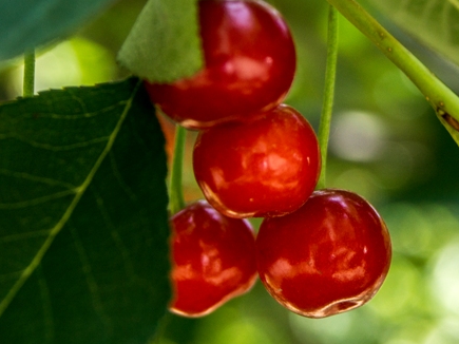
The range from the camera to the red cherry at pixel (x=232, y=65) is 18.0cm.
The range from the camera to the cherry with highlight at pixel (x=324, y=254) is 20.8cm.
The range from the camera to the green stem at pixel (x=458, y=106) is 19.7cm.
